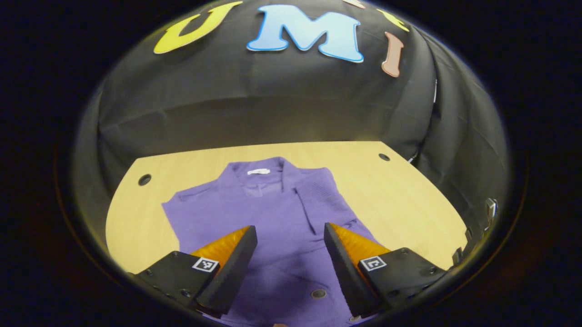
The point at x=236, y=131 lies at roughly 17.9 inches from the camera.
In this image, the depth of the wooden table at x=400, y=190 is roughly 13.4 inches.
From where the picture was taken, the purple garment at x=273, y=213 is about 9.5 inches away.
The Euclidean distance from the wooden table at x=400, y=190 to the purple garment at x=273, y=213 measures 14.7 inches.
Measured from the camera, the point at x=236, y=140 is 18.7 inches away.
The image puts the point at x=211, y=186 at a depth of 11.0 inches.
